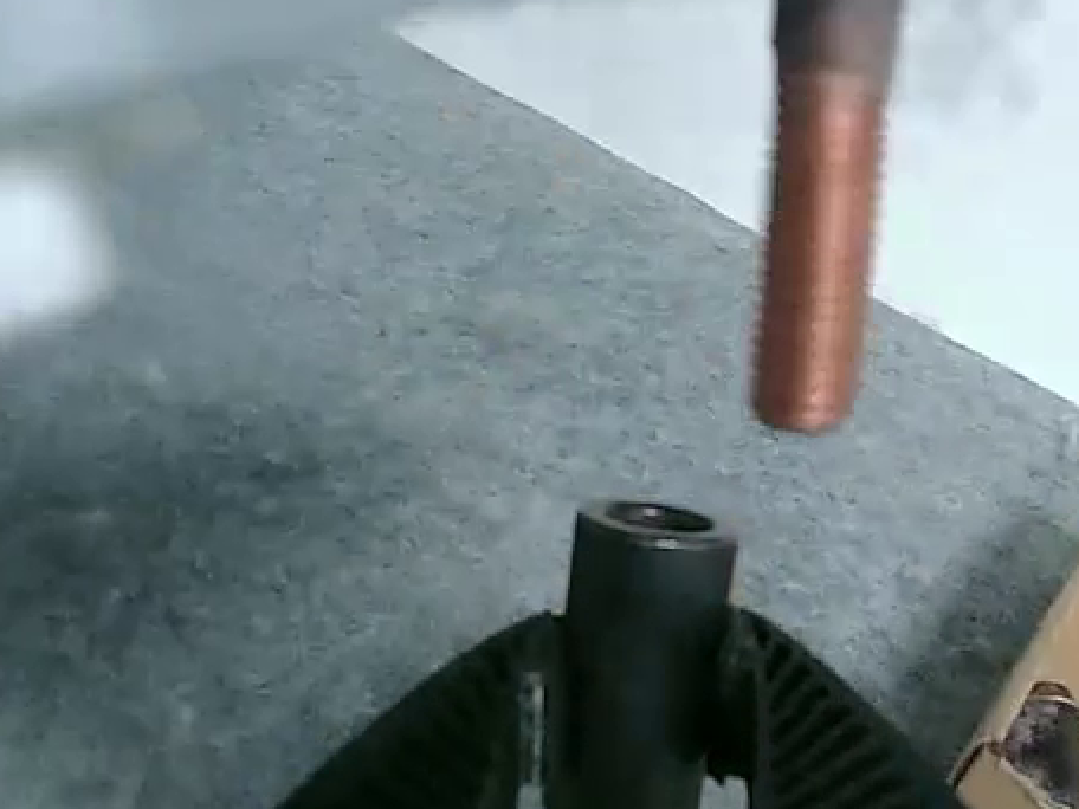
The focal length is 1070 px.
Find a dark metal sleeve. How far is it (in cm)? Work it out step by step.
Pixel: (642, 632)
Edges: (551, 660), (712, 686)
Size in the image = sqrt((712 - 551)**2 + (686 - 660)**2) = 163 px
Physical size ~ 1.9 cm
Distance = focal length * physical size / size in the image = 1070 * 1.9 / 163 = 12.5 cm
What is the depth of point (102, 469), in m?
0.289
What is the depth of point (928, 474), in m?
0.425
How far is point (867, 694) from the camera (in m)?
0.312
